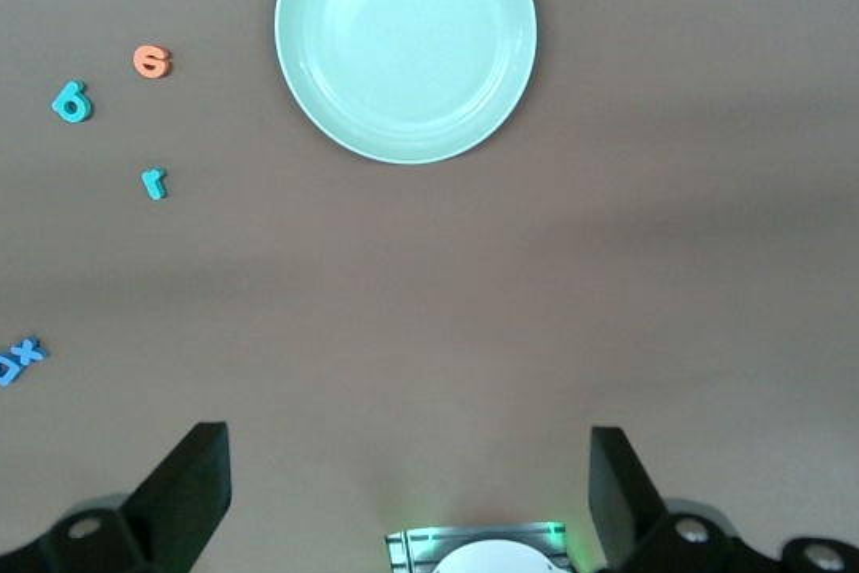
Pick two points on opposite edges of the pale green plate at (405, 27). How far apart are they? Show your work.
True size ≈ 19.9 cm
Edge pixels: (275, 29), (537, 29)
Apparent size = 537 - 275 = 262 px
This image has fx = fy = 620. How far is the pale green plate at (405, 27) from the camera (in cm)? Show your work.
Distance from the camera = focal length · true size / apparent size = 620 · 19.9 / 262 = 47.1 cm
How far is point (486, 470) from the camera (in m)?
0.642
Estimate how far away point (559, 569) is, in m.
0.680
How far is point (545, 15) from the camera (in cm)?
48.4
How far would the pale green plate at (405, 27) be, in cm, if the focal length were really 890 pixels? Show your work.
Distance from the camera = focal length · true size / apparent size = 890 · 19.9 / 262 = 67.6 cm
